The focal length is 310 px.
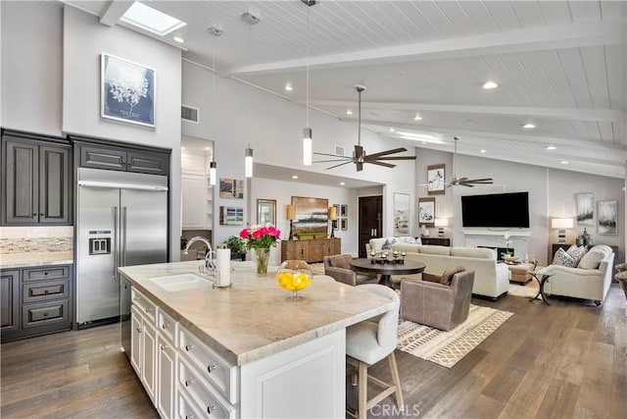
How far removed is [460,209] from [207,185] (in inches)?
319

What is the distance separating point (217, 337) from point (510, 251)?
32.4 ft

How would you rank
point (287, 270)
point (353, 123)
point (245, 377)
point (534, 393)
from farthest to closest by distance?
point (353, 123) > point (534, 393) > point (287, 270) > point (245, 377)

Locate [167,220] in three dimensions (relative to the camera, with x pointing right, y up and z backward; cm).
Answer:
(-217, -16, -461)

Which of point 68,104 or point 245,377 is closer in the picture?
point 245,377

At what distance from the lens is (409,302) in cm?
423

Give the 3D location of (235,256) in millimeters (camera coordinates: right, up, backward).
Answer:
(-1488, -898, -5926)

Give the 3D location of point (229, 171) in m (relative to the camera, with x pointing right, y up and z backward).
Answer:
(-1.57, 0.72, -5.81)

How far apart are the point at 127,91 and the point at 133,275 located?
2711mm

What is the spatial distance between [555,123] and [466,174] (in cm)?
578

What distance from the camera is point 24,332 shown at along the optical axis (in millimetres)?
3555

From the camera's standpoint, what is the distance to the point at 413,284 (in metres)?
4.15

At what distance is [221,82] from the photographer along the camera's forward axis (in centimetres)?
575

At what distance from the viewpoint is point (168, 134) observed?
457 cm

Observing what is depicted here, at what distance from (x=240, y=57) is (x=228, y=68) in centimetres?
71

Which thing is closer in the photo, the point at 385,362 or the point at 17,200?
the point at 385,362

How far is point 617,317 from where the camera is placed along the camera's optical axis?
14.7 feet

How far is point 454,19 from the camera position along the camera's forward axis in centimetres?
280

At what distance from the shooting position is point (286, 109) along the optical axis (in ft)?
22.8

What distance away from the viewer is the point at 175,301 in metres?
1.88

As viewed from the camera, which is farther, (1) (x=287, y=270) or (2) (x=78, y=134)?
(2) (x=78, y=134)

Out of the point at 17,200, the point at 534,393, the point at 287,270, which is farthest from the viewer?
the point at 17,200

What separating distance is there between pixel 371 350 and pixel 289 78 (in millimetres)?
4764
